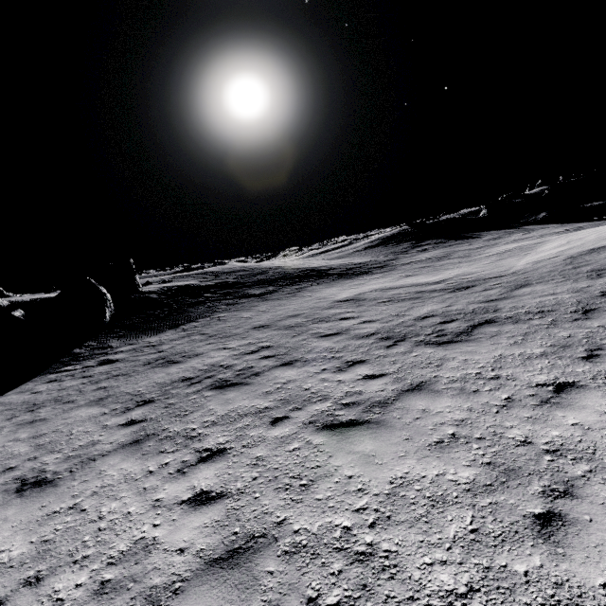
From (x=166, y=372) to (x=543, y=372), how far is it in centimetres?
1040

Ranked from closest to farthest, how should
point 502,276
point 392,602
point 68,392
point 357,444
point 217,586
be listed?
1. point 392,602
2. point 217,586
3. point 357,444
4. point 68,392
5. point 502,276

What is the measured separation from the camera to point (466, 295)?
12.1 m

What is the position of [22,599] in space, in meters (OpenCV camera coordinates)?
(-3.02, 3.19, 3.26)

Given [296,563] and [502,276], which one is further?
[502,276]

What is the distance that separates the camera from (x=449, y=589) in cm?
247

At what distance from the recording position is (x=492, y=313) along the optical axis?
9141mm

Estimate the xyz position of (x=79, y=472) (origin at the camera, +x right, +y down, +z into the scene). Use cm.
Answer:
(-417, 315, 564)

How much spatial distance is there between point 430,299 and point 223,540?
1151cm

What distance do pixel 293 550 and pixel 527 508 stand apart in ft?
7.83

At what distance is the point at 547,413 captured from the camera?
4316mm

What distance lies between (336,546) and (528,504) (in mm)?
1979

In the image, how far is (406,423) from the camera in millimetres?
4836

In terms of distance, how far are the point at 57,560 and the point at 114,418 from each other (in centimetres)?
439

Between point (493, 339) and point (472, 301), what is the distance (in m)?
4.13

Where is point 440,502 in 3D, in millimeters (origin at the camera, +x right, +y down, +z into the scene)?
(1496, 2165, 3291)

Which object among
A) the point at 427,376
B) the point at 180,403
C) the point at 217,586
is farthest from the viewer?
the point at 180,403

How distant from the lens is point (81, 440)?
6883 millimetres

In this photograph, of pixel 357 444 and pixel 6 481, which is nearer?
pixel 357 444

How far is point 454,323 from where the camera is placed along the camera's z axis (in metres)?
9.23

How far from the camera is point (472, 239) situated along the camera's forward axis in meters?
30.6

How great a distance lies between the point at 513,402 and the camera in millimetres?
4734

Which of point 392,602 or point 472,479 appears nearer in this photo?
point 392,602
